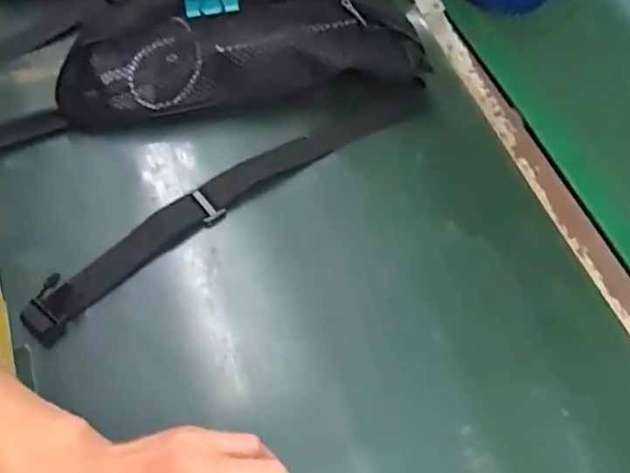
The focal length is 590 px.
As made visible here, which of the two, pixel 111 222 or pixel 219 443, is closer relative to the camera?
pixel 219 443

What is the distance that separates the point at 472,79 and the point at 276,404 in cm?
32.0

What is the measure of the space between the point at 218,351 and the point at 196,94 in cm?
20.6

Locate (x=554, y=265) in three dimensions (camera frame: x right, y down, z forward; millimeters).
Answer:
(163, 21, 433)

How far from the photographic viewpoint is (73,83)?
44.9 centimetres

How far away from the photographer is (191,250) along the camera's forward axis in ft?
1.362

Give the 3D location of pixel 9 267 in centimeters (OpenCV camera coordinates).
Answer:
(-22.0, 2.2, 39.6)

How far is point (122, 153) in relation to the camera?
45.1cm

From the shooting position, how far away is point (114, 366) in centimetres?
37.4

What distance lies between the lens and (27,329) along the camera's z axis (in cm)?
37.3

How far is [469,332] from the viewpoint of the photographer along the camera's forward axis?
402mm

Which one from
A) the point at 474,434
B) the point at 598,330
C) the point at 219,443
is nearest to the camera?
the point at 219,443

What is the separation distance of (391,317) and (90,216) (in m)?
0.228

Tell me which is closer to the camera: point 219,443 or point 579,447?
point 219,443

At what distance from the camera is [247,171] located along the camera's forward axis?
0.441 metres

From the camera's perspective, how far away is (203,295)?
1.322 ft

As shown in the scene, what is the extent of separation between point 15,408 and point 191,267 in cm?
15.1

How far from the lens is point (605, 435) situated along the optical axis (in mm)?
381

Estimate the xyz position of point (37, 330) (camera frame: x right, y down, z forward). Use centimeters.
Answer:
(-18.7, 6.3, 37.1)

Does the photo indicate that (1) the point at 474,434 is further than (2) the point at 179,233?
No

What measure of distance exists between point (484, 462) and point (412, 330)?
89mm

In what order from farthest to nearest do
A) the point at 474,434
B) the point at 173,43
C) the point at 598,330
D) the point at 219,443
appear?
the point at 173,43 → the point at 598,330 → the point at 474,434 → the point at 219,443

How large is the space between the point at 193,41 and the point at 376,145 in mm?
162
